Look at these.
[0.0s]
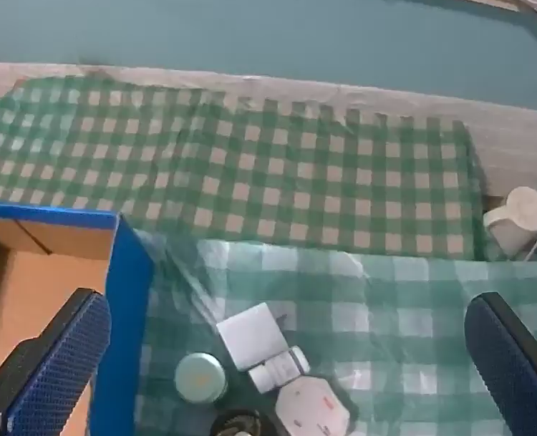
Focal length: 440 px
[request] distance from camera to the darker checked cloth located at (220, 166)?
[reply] 874 mm
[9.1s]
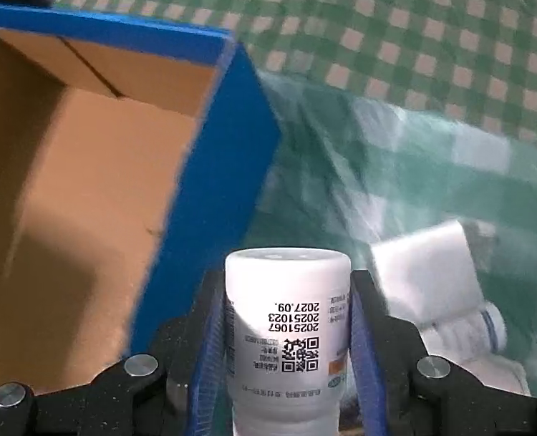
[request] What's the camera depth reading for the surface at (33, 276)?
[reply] 285 mm
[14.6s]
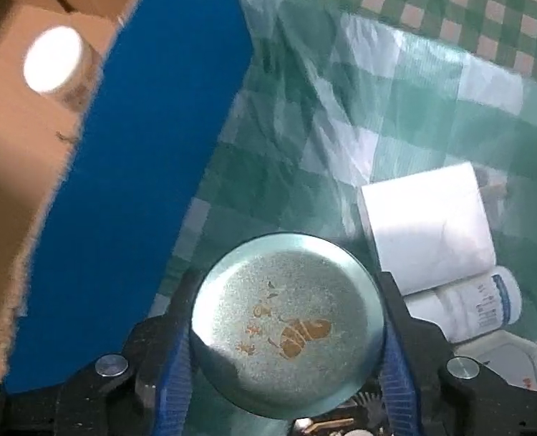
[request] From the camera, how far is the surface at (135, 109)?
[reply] 122 mm
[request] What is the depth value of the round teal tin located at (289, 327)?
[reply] 102 mm
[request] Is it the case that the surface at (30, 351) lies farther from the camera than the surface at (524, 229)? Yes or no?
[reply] No
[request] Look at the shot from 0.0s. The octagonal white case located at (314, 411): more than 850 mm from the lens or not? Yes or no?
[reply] No
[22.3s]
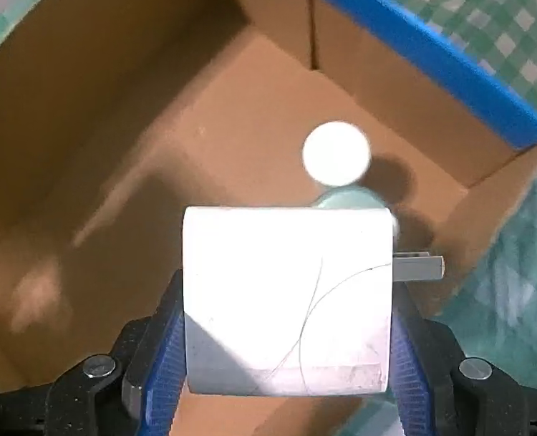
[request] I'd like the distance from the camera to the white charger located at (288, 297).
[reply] 107 mm
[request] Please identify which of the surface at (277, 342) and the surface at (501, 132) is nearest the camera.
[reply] The surface at (277, 342)
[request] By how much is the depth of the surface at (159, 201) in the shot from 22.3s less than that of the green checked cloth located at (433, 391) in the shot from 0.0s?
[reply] 103 mm
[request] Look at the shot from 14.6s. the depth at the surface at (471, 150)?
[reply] 196 mm
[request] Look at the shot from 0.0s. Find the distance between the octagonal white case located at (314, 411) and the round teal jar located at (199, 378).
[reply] 102 mm
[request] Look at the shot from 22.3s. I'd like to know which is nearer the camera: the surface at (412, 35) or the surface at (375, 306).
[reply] The surface at (375, 306)
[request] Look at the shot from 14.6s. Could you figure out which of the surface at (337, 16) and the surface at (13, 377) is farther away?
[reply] The surface at (337, 16)
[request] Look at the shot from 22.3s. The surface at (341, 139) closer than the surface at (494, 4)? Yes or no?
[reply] Yes
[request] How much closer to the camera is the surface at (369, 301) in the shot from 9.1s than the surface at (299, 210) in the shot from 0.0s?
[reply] 744 mm
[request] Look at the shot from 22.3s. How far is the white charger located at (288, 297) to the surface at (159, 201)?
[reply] 180 mm
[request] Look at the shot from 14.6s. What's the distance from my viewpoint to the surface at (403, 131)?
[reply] 201 mm
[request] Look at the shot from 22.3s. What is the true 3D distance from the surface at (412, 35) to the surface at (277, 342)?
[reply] 126 mm
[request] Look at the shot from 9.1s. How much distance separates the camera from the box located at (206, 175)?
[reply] 176 mm
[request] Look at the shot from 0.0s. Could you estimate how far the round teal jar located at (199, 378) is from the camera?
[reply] 330 mm
